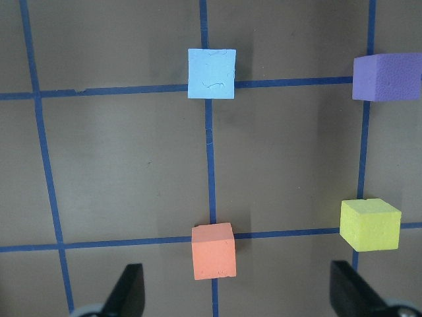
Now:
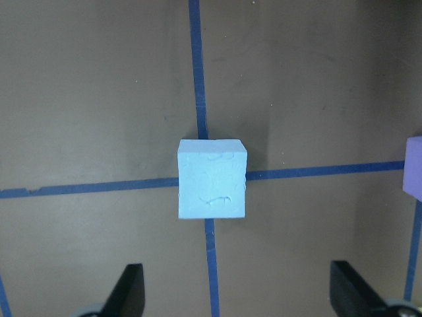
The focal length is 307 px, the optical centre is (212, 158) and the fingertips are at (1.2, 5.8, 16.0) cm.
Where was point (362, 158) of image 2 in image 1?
[321, 73]
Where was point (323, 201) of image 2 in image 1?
[293, 106]
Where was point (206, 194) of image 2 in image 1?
[207, 80]
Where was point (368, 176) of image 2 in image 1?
[326, 87]
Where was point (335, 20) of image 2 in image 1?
out of view
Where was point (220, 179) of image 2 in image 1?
[217, 69]
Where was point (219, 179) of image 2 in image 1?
[216, 69]
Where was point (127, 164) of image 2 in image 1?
[150, 72]
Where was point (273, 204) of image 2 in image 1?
[256, 107]
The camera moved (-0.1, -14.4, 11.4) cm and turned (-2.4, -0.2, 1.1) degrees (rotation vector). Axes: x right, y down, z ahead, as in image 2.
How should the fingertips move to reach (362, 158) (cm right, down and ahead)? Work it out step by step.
Same point in image 1: (321, 73)
Lens distortion: small
Corrected for the turn = (321, 73) rotated by (2.4, 0.2, -1.1) degrees = (322, 57)
Shift in y = 57 − 158 = -101 px
Pixels from centre = 57 − 158 = -101 px
Depth = (focal length × move down − pixels from centre × move ahead) ÷ shift = (307 × (-14.4) − (-101) × 11.4) ÷ (-101) = (-4420.8 − (-1151.4)) ÷ (-101) = -3269.4 ÷ (-101) = 32.4 cm
Right of the camera = (x − centre x) × depth ÷ focal length = (362 − 212) × 32.4 ÷ 307 = 15.8 cm
Down from the camera = (y − centre y) × depth ÷ focal length = (158 − 158) × 32.4 ÷ 307 = 0.0 cm
From the fingertips = (right, down, depth) − fingertips = (15.8, 0.0, 32.4) − (1.2, 5.8, 16.0) = (14.6, -5.8, 16.4) cm
Is that point where the fingertips would close? no
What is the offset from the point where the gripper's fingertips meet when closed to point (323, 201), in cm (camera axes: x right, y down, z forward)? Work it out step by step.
Same point in image 1: (293, 106)
Lens distortion: small
Corrected for the turn = (293, 106) rotated by (2.4, 0.2, -1.1) degrees = (294, 91)
Shift in y = 91 − 201 = -110 px
Pixels from centre = 91 − 158 = -67 px
Depth = (focal length × move down − pixels from centre × move ahead) ÷ shift = (307 × (-14.4) − (-67) × 11.4) ÷ (-110) = (-4420.8 − (-763.8)) ÷ (-110) = -3657 ÷ (-110) = 33.2 cm
Right of the camera = (x − centre x) × depth ÷ focal length = (323 − 212) × 33.2 ÷ 307 = 12.0 cm
Down from the camera = (y − centre y) × depth ÷ focal length = (201 − 158) × 33.2 ÷ 307 = 4.7 cm
From the fingertips = (right, down, depth) − fingertips = (12.0, 4.7, 33.2) − (1.2, 5.8, 16.0) = (10.8, -1.1, 17.2) cm
Is that point where the fingertips would close? no
